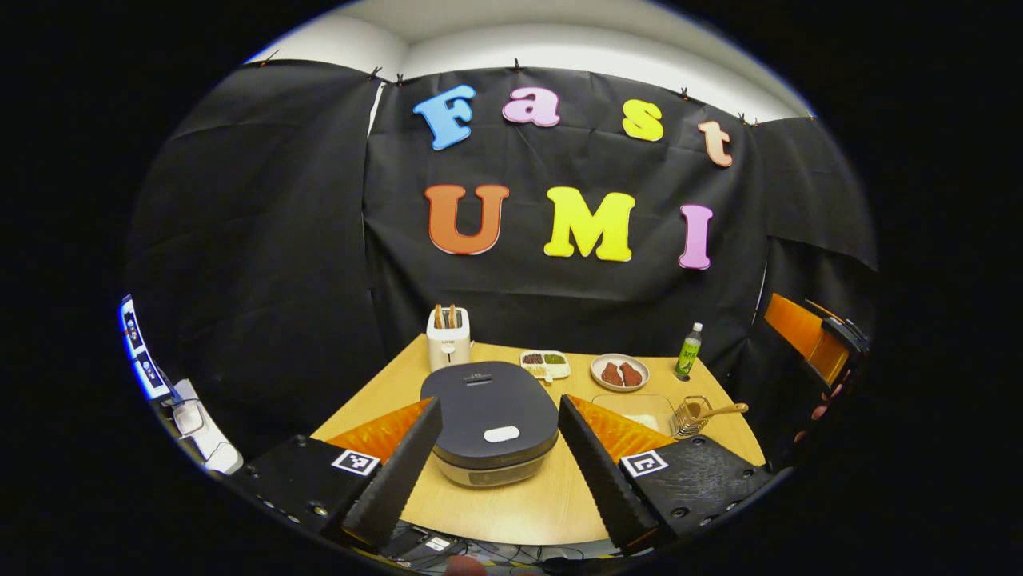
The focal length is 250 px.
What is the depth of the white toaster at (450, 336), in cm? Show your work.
Real size ≈ 11.0 cm
Opposite edges: (428, 339), (470, 335)
Size in the image = √((470 − 428)² + (339 − 335)²) = 42 px
Depth = focal length × real size / size in the image = 250 × 11.0 / 42 = 65.5 cm
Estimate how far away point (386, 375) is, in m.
0.631
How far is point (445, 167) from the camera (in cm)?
84.6
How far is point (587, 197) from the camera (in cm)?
82.4
